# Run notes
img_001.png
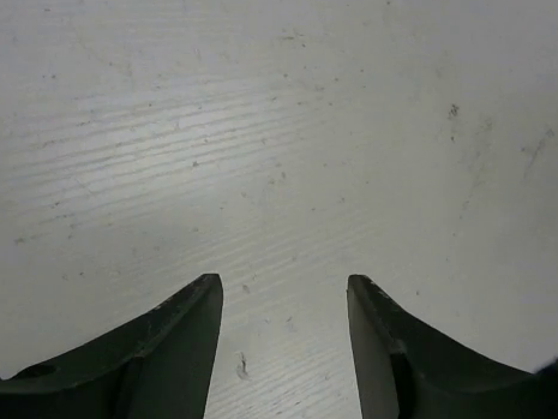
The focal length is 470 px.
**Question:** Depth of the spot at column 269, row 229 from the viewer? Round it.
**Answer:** 22 cm

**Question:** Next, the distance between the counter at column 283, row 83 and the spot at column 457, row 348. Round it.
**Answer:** 18 cm

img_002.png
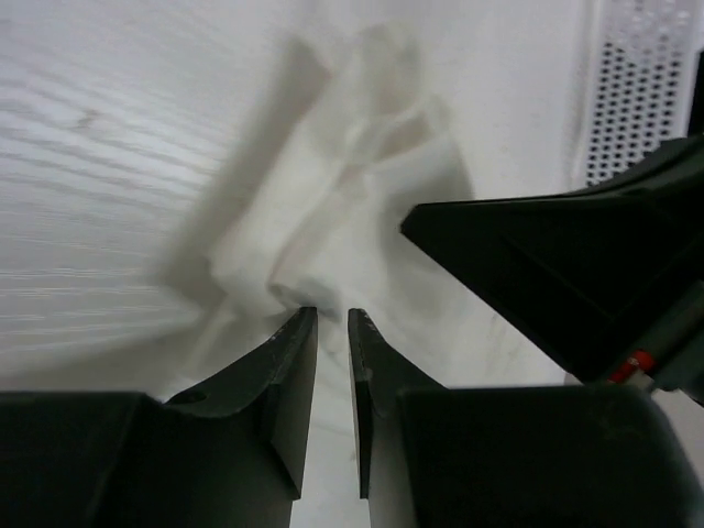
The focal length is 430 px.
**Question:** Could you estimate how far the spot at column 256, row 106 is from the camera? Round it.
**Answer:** 14 cm

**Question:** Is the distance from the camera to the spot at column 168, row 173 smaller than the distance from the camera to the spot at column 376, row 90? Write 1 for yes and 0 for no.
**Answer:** 1

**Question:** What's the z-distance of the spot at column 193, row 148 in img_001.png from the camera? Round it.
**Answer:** 21 cm

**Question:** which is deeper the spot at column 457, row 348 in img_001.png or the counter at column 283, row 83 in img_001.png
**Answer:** The counter at column 283, row 83 in img_001.png

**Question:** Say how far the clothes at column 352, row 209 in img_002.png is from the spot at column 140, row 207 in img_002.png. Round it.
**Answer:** 7 cm

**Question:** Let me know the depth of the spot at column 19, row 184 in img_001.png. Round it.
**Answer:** 18 cm

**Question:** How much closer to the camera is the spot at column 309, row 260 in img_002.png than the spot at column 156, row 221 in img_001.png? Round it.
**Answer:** 5 cm

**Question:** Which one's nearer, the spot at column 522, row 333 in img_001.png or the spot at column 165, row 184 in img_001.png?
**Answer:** The spot at column 165, row 184 in img_001.png

